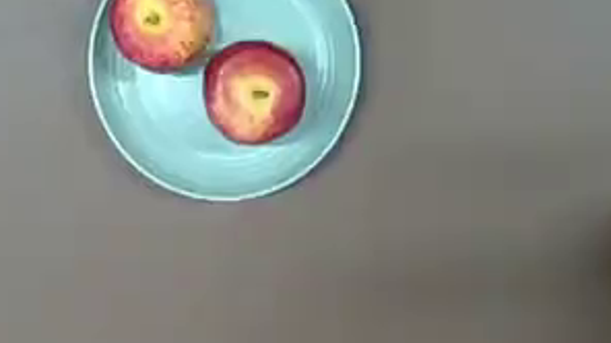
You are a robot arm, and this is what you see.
Jaw opening for the apple at pixel (250, 79) in centimetres? A rough figure will do. 7cm
Estimate the distance from the camera to the apple at pixel (250, 79). (in centimetres) A rough figure will do. 55cm
